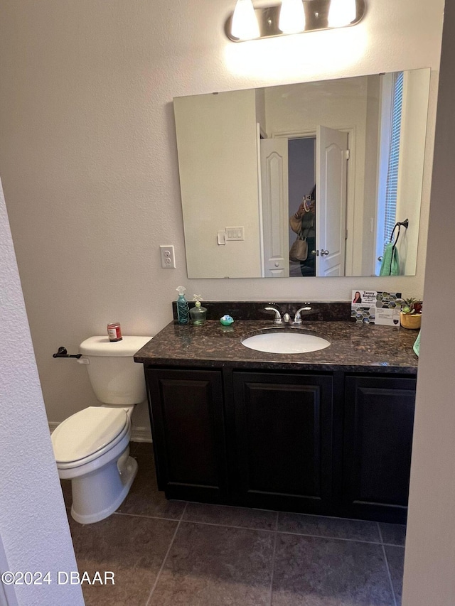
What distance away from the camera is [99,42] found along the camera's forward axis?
1.80m

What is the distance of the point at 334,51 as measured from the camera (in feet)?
5.35

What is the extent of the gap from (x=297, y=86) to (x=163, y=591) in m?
2.15

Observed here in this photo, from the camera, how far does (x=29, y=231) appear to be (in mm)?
2125

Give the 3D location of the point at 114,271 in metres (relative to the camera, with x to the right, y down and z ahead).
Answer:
(-0.62, -0.18, 2.08)

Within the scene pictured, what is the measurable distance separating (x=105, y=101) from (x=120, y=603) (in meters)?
2.18

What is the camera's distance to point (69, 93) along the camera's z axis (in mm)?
1893

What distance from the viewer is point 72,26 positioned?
1.81 metres

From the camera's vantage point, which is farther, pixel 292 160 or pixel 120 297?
pixel 120 297

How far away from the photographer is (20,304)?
69 centimetres

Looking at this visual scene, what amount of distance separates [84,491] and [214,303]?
3.55 ft

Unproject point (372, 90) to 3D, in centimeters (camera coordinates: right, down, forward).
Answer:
(63, -93, 164)

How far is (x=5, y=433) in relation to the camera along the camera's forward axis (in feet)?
2.21

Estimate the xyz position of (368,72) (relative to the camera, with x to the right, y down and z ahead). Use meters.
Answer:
(0.61, -1.00, 1.62)

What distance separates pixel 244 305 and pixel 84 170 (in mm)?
1100

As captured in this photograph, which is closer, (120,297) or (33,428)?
(33,428)

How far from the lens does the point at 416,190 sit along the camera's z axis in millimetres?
1696

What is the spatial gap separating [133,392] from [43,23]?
1899 millimetres

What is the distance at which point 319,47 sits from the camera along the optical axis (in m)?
1.64

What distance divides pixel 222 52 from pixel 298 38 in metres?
0.34

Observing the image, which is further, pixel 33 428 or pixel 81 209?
pixel 81 209

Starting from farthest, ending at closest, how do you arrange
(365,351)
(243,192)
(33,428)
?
(243,192) > (365,351) > (33,428)

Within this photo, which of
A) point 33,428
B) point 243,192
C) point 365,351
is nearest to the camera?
point 33,428
